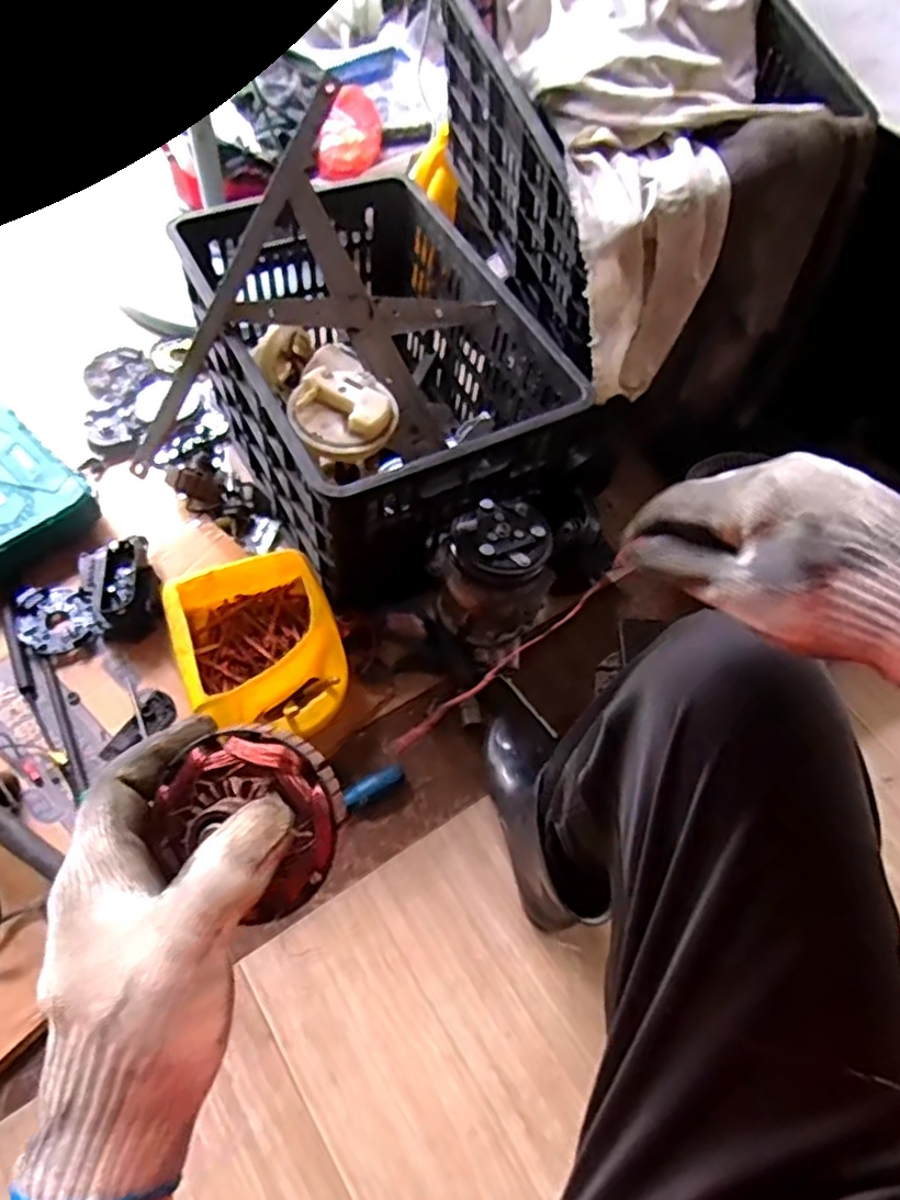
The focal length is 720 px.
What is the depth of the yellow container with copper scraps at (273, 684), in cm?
84.9
